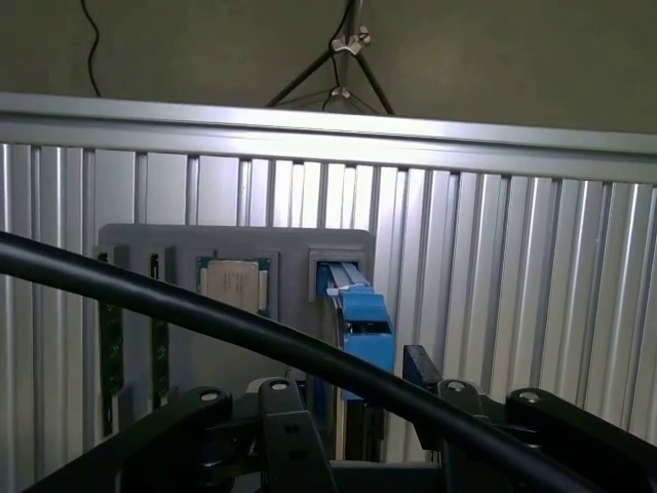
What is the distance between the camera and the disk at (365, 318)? roughly 14.7 cm
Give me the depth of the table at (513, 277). roughly 31.8 cm
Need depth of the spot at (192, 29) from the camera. roughly 112.3 cm
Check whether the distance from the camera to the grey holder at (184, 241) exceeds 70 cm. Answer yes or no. no
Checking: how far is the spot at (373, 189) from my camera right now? roughly 31.0 cm
